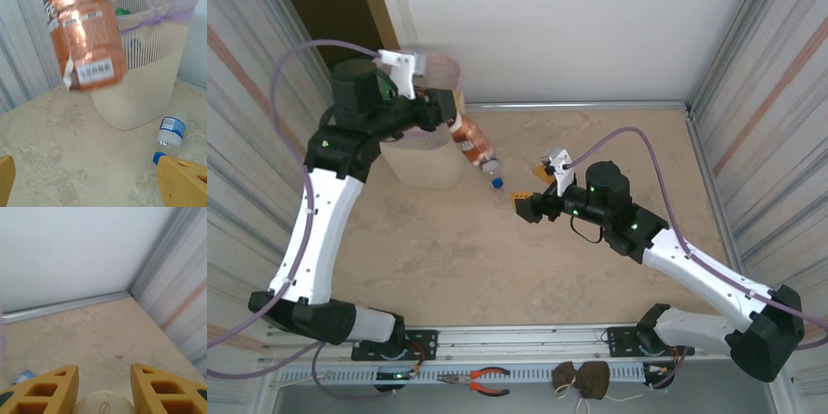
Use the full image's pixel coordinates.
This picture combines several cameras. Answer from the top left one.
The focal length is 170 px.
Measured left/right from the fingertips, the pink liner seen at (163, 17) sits 0.13 m to the right.
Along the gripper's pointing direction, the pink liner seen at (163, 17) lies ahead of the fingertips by 0.26 m.
